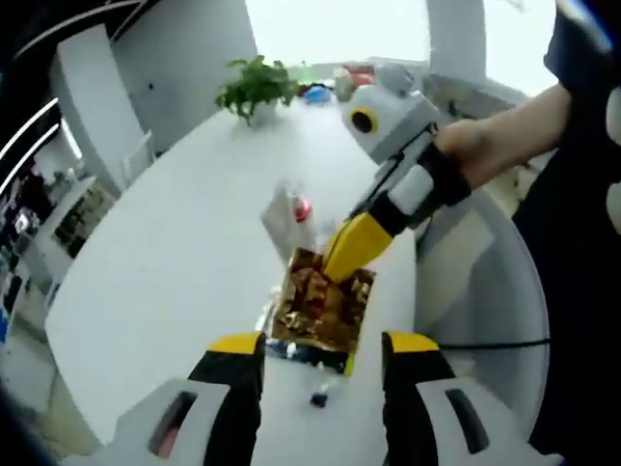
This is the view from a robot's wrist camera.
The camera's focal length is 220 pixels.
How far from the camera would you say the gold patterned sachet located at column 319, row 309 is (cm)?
Roughly 13.7cm.

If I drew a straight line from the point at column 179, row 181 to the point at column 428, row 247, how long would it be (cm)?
Looks like 81.9cm.

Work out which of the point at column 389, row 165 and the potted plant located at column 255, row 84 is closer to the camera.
The point at column 389, row 165 is closest.

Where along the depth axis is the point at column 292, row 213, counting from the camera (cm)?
It's 27.5cm away.

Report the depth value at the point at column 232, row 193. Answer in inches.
It's about 23.2in away.

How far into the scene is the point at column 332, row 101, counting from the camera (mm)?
1081mm, roughly.

